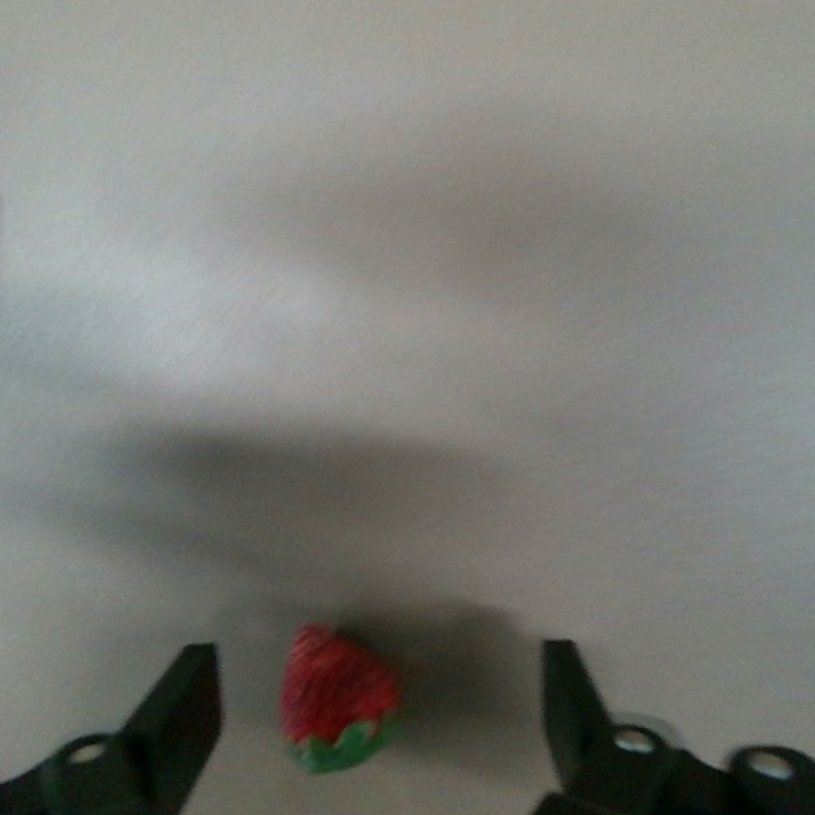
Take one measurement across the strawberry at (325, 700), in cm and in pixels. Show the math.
Actual span ~ 3.0 cm
Opposite edges: (281, 691), (393, 715)
Span in the image = sqrt((393 - 281)**2 + (715 - 691)**2) = 115 px
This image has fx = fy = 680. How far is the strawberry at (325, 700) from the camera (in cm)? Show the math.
Depth = focal length * actual span / span in the image = 680 * 3.0 / 115 = 17.7 cm
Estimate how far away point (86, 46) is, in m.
0.213
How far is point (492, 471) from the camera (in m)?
0.180
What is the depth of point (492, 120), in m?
0.184
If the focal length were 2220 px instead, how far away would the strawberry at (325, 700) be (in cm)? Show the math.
Depth = focal length * actual span / span in the image = 2220 * 3.0 / 115 = 57.9 cm
